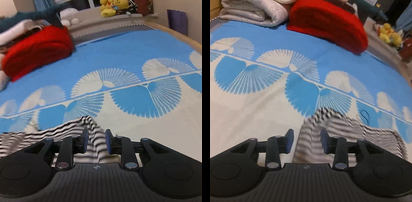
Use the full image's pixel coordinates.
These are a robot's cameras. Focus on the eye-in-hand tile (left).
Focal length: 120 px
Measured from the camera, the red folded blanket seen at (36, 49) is 62 centimetres away.
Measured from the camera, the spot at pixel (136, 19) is 98 centimetres away.
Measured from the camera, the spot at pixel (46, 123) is 38 centimetres away.
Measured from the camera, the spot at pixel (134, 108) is 34 centimetres away.
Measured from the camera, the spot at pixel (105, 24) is 100 centimetres away.
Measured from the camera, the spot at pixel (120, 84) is 43 centimetres away.
